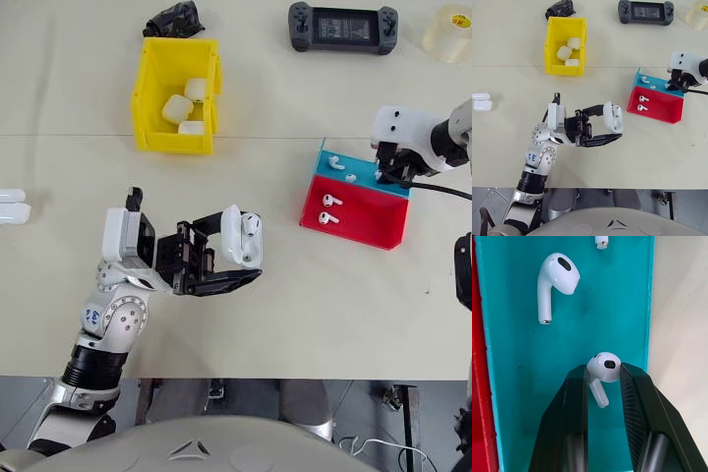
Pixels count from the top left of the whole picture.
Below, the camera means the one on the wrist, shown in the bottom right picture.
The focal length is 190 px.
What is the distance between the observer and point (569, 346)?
12.2cm

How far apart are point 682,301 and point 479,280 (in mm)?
123

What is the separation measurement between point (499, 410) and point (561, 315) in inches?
2.44

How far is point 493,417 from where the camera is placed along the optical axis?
9.2cm

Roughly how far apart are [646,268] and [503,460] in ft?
0.446

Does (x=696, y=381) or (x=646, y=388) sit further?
(x=696, y=381)

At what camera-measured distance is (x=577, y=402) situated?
0.215 feet

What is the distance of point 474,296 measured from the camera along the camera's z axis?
3.02 inches

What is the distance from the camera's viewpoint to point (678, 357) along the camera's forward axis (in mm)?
142

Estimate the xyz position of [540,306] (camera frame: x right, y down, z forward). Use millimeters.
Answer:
(-27, -27, 108)

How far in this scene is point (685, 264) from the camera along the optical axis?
129 mm

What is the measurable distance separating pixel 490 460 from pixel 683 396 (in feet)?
0.440

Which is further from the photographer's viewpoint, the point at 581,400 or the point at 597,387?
the point at 597,387

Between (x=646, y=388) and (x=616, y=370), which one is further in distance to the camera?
(x=616, y=370)

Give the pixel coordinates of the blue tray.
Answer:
(506, 384)

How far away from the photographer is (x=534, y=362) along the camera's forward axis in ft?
0.393

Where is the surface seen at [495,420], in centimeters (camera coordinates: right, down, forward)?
(-4.4, 3.1, 9.0)

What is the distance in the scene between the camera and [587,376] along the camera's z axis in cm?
8.8
